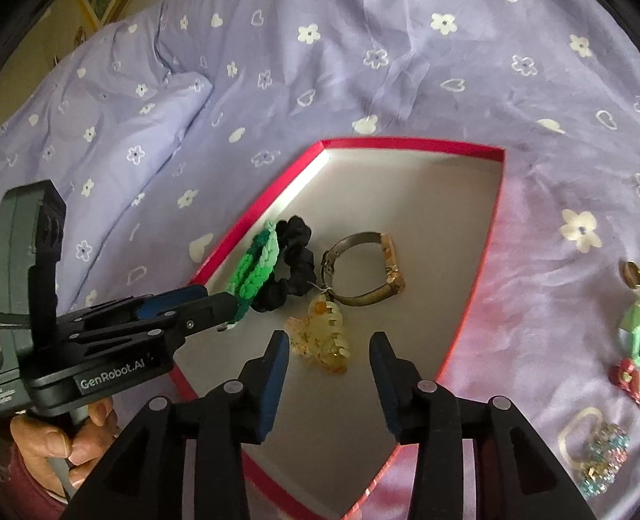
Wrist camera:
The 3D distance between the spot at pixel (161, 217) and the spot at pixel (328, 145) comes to 29.1 centimetres.
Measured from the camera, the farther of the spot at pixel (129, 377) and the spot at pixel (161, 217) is the spot at pixel (161, 217).
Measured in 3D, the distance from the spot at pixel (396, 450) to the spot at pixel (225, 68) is 72.9 centimetres.
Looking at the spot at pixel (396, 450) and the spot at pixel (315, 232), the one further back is the spot at pixel (315, 232).
